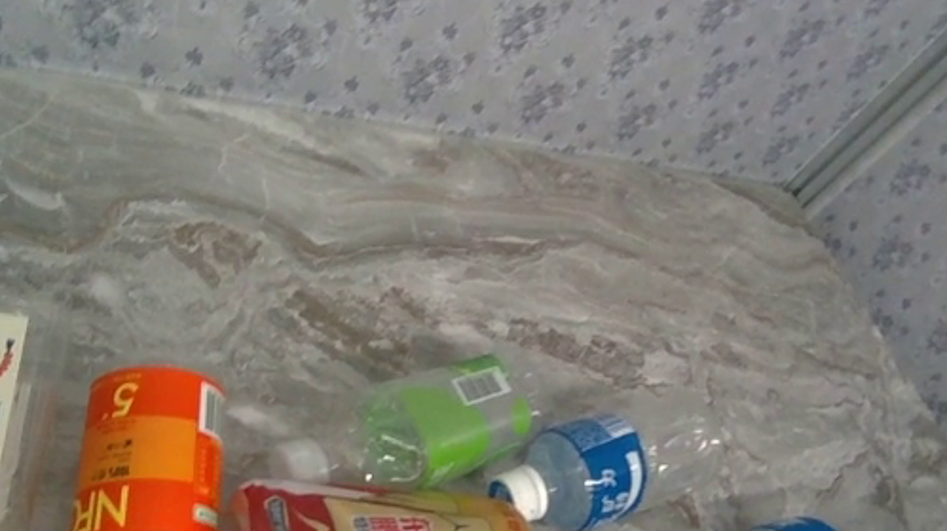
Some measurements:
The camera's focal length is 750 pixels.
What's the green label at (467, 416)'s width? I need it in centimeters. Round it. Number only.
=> 6
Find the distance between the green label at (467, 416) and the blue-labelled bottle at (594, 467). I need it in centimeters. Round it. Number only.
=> 8
